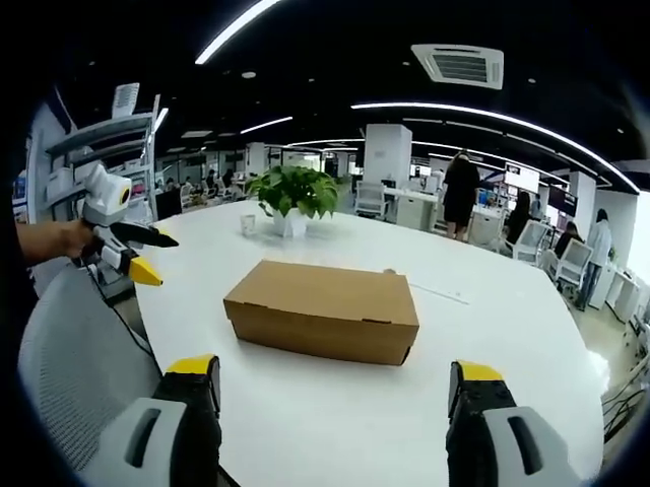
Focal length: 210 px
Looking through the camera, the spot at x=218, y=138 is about 5.132 meters away.
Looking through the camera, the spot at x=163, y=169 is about 4.333 meters away.
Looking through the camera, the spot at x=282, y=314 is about 0.295 meters away.
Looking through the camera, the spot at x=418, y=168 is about 5.581 meters away.
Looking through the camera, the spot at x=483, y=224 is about 2.499 meters away.
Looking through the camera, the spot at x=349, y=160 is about 5.528 meters away.
